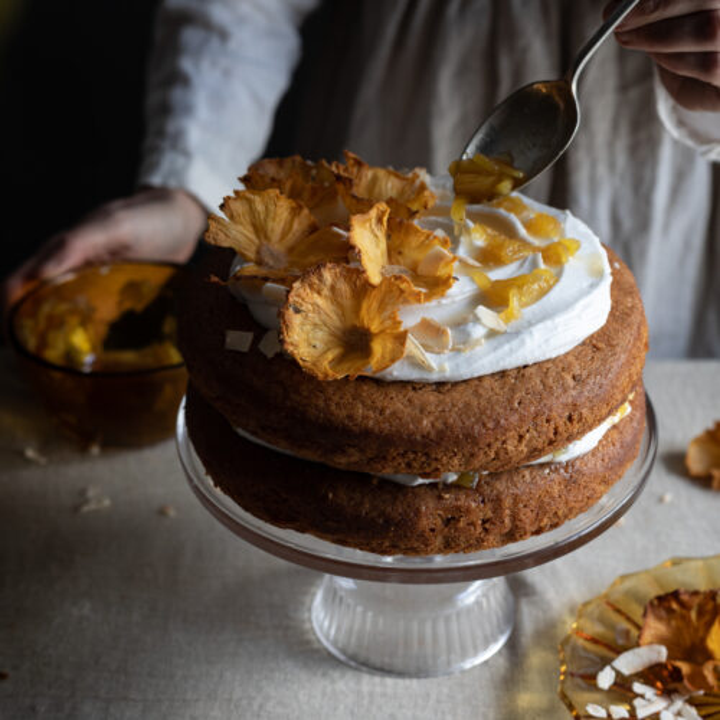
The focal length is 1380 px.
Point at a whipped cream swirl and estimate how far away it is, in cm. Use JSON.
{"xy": [464, 295], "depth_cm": 60.0}
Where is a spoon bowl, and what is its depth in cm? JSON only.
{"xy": [529, 127], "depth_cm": 67.3}
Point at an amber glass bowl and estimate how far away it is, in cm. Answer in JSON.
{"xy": [102, 388], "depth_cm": 75.5}
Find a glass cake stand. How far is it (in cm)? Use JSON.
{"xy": [415, 589], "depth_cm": 69.2}
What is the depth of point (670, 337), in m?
1.02
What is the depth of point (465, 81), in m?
0.92
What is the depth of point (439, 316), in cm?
59.5
